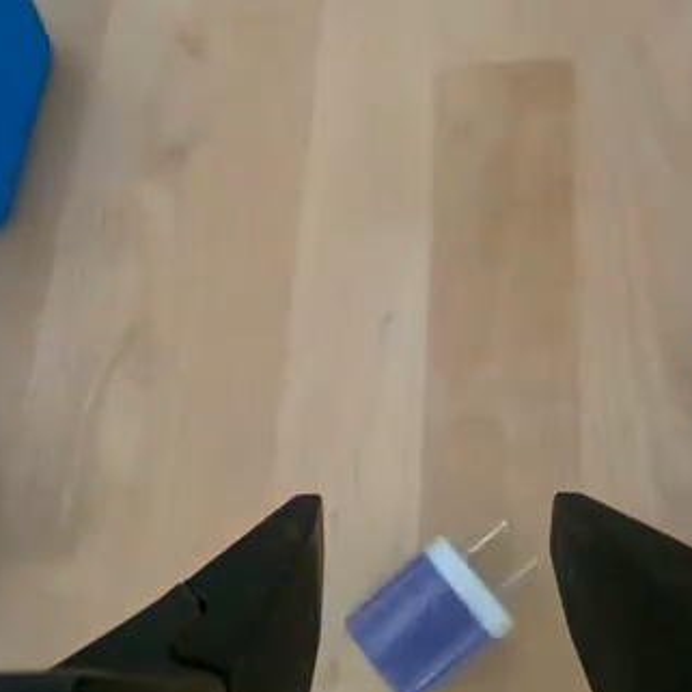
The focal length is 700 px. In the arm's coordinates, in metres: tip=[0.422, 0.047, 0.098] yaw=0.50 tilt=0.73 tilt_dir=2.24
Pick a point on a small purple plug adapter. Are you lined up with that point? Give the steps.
Small purple plug adapter: at (427, 617)
Spot straight below the gripper: (455, 570)
Gap right in the picture ≈ -0.007 m
Gap up in the picture ≈ -0.011 m
Picture right, in the arm's axes = (cos(yaw), sin(yaw)) = (cos(0.50), sin(0.50)) = (0.878, 0.479)
Picture up, in the arm's axes = (-sin(yaw), cos(yaw)) = (-0.479, 0.878)
Move = gap right · picture right + gap up · picture up = -0.007 · (0.878, 0.479) + (-0.011) · (-0.479, 0.878) = (-0.001, -0.013) m
New position = tip + move = (0.422, 0.047) + (-0.001, -0.013) = (0.421, 0.034) m
Distance to move = √((-0.001)² + (-0.013)²) = 0.013 m
Lined up (within 0.02 m)? 0.013 < 0.02, so yes
